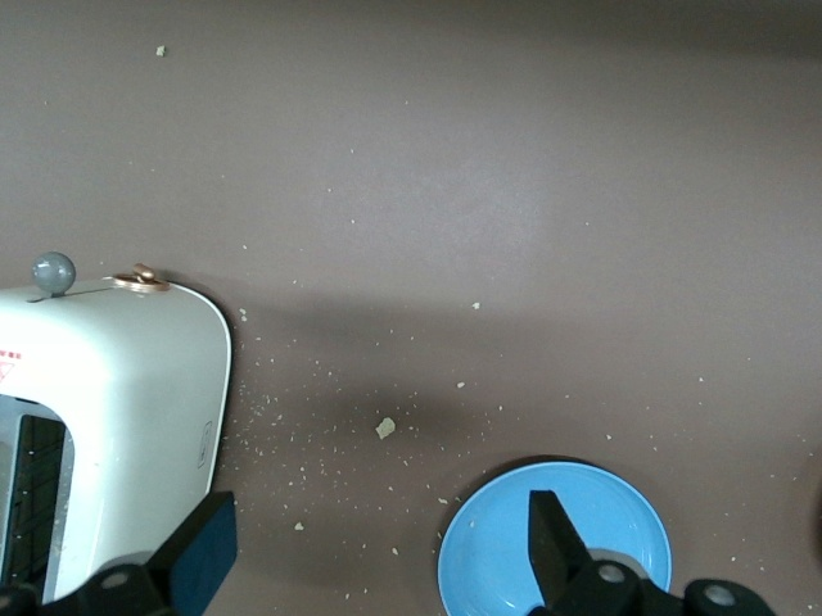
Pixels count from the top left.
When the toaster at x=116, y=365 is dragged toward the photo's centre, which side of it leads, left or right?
right
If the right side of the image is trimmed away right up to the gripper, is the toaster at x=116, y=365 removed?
no
